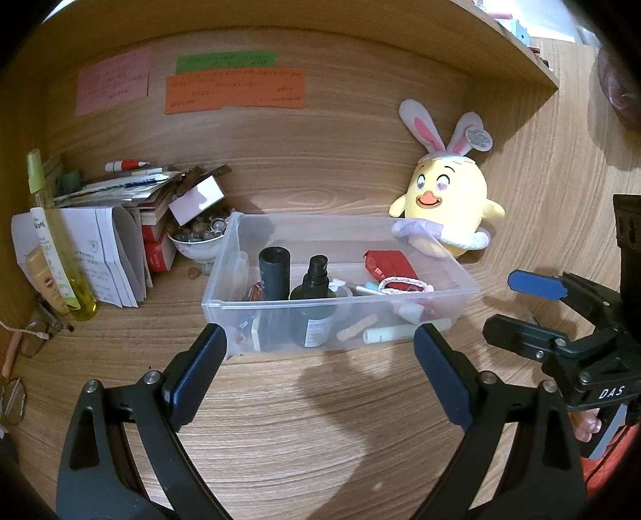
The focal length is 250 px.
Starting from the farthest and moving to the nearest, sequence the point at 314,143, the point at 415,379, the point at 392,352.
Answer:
the point at 314,143 → the point at 392,352 → the point at 415,379

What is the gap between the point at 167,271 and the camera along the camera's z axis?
0.982 feet

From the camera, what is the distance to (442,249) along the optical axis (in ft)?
0.895

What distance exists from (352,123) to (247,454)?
0.434 metres

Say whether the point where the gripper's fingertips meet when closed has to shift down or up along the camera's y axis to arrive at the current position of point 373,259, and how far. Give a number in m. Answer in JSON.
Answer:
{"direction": "up", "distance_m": 0.033}

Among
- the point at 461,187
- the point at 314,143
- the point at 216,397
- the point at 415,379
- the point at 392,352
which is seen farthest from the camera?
the point at 314,143

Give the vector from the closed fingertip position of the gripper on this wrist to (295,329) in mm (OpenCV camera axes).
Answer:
(-21, 24, 68)

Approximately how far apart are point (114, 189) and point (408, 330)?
1.196 ft

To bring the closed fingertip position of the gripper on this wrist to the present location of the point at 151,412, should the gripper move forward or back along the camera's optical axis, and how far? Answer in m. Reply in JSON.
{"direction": "back", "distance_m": 0.081}

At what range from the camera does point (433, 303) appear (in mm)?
208

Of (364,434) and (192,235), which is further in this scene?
(192,235)

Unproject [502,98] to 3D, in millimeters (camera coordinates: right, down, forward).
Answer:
(312, -275, 265)

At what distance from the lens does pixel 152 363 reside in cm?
18.4

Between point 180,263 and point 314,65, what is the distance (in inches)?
13.90

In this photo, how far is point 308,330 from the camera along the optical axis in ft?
0.660

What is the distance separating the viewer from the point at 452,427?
15.6 centimetres

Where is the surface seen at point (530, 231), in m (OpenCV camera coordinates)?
(0.329, -0.043, 0.280)

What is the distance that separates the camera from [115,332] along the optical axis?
0.654 ft

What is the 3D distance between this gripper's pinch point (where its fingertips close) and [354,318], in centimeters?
7.7

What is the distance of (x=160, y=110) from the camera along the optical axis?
25.2cm

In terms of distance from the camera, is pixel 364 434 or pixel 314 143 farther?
pixel 314 143

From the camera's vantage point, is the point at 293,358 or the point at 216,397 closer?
the point at 216,397

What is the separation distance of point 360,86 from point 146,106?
0.328 metres

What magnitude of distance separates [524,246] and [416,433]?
32.7 cm

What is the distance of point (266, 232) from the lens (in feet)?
1.017

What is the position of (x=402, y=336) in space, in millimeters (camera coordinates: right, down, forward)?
(84, 80, 234)

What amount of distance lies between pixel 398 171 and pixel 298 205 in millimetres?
196
